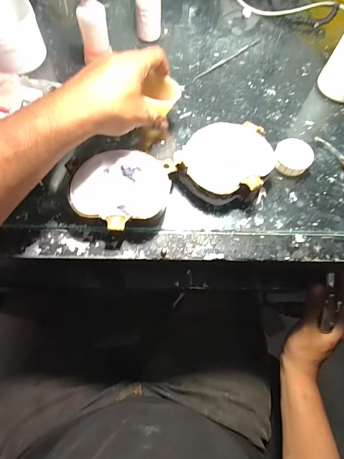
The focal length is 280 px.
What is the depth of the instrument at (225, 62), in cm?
43.9
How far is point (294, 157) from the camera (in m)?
0.34
